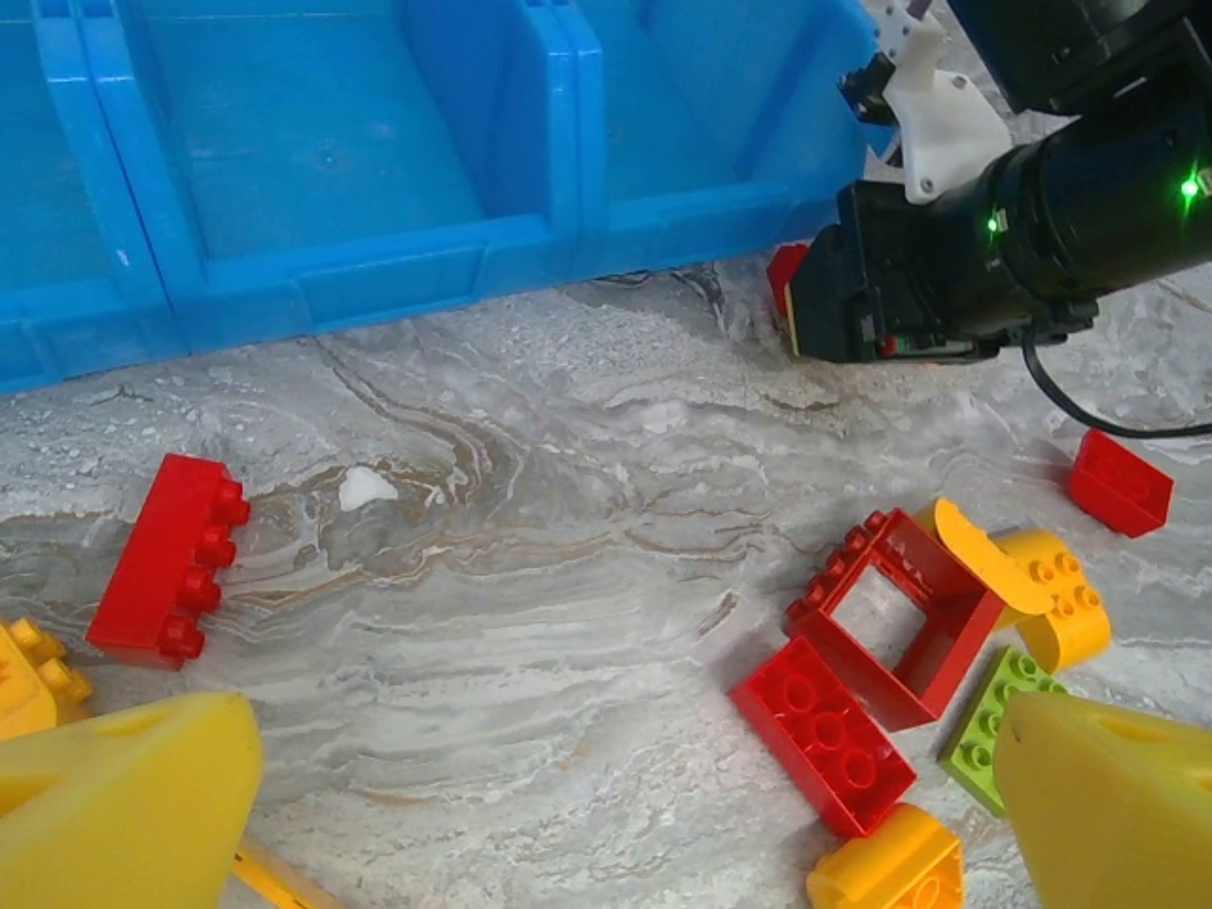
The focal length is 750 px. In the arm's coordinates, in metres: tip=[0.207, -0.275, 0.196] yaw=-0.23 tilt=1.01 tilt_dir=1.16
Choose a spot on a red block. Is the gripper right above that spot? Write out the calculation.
Red block: at (161, 586)
Where the gripper would land: (481, 836)
Error right in the image ≈ -0.106 m
Error up in the image ≈ 0.064 m
Image right, in the arm's axes = (cos(yaw), sin(yaw)) = (cos(-0.23), sin(-0.23)) = (0.974, -0.228)
Image up, in the arm's axes = (-sin(yaw), cos(yaw)) = (0.228, 0.974)
Move = error right × image right + error up × image up = -0.106 × (0.974, -0.228) + 0.064 × (0.228, 0.974) = (-0.089, 0.087) m
New position = tip + move = (0.207, -0.275) + (-0.089, 0.087) = (0.118, -0.188) m
Distance to move = √((-0.089)² + 0.087²) = 0.124 m
Lined up (within 0.02 m)? 0.124 ≥ 0.02, so no
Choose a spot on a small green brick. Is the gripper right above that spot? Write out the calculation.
Small green brick: at (966, 758)
Where the gripper would land: (481, 836)
Error right in the image ≈ 0.182 m
Error up in the image ≈ 0.029 m
Image right, in the arm's axes = (cos(yaw), sin(yaw)) = (cos(-0.23), sin(-0.23)) = (0.974, -0.228)
Image up, in the arm's axes = (-sin(yaw), cos(yaw)) = (0.228, 0.974)
Move = error right × image right + error up × image up = 0.182 × (0.974, -0.228) + 0.029 × (0.228, 0.974) = (0.184, -0.013) m
New position = tip + move = (0.207, -0.275) + (0.184, -0.013) = (0.391, -0.288) m
Distance to move = √(0.184² + (-0.013)²) = 0.184 m
Lined up (within 0.02 m)? 0.184 ≥ 0.02, so no
